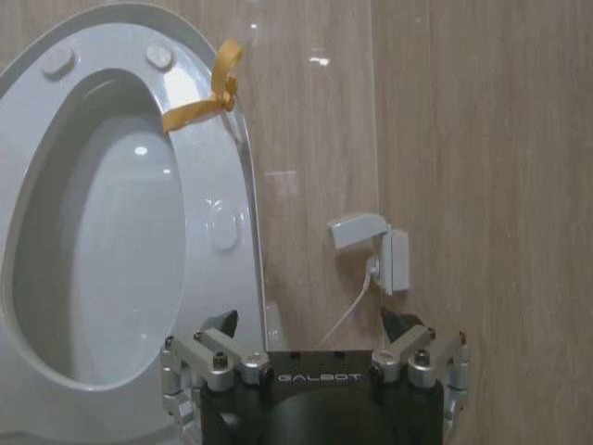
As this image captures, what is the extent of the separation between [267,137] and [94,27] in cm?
34.5

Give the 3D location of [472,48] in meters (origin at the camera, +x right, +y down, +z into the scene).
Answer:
(0.234, -0.181, 0.407)

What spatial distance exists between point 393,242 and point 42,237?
0.562m

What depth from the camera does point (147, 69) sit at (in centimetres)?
40.0

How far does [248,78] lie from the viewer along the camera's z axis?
0.680m

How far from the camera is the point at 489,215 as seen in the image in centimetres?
38.8

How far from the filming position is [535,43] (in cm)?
31.3

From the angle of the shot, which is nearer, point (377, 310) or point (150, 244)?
point (150, 244)

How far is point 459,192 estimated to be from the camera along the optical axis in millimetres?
448

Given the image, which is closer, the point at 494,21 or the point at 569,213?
the point at 569,213

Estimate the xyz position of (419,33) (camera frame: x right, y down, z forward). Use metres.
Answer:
(0.214, -0.260, 0.541)

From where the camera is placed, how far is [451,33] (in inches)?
17.65

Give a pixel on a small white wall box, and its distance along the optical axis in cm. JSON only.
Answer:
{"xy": [385, 249], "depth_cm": 60.9}

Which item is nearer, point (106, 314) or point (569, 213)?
point (569, 213)

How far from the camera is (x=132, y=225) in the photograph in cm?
42.3

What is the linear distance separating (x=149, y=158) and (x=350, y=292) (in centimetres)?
45.4

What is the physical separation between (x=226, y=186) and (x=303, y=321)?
0.405 m

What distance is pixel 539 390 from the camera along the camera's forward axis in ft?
1.065
